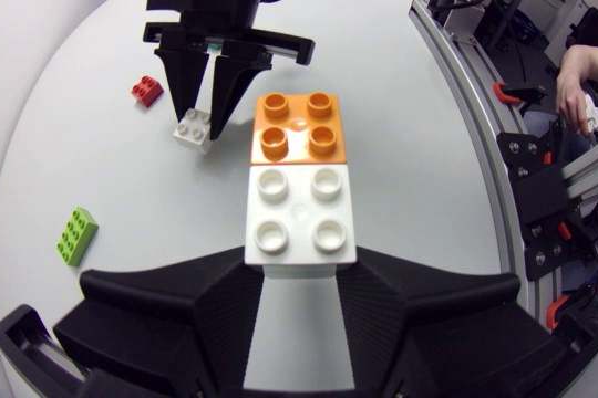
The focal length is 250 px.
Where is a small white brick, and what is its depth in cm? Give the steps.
Location: (299, 211)
Opposite edges: (247, 214), (351, 214)
Apparent size = 351 - 247 = 104 px
Real size ≈ 3.0 cm
Distance from the camera = focal length * real size / apparent size = 250 * 3.0 / 104 = 7.2 cm
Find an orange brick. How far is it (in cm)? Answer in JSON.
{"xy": [299, 138], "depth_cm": 8.5}
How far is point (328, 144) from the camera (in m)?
0.078
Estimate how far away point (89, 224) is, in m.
0.197
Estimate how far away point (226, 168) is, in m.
0.235
